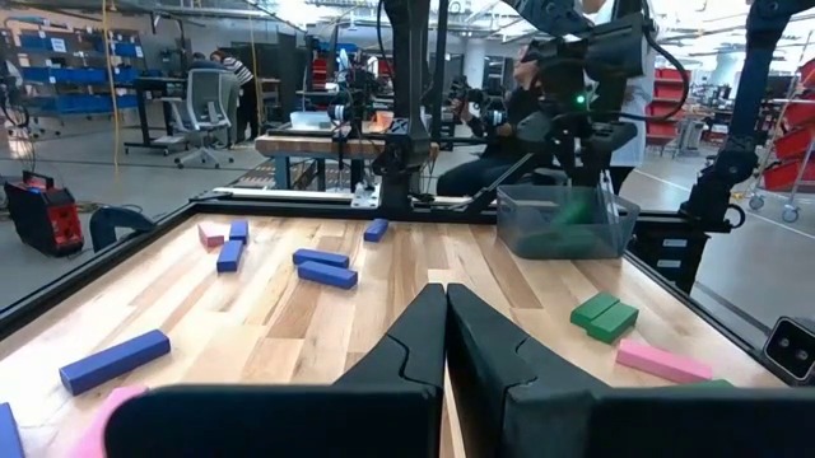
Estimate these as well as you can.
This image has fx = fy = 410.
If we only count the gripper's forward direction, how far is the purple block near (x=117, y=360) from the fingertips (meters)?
roughly 0.187 m
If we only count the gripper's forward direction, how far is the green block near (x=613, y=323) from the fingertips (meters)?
roughly 0.283 m
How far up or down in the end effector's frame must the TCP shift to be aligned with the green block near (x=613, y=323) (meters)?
down: 0.186 m
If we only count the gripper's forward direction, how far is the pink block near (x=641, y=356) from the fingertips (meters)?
roughly 0.227 m
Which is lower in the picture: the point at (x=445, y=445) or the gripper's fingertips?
the point at (x=445, y=445)
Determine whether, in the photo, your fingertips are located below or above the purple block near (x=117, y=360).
above
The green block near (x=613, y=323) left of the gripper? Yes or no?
no
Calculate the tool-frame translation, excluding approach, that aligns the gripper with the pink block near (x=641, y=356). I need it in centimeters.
right: 20.6 cm, down: 18.6 cm
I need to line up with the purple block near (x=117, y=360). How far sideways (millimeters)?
left: 256 mm
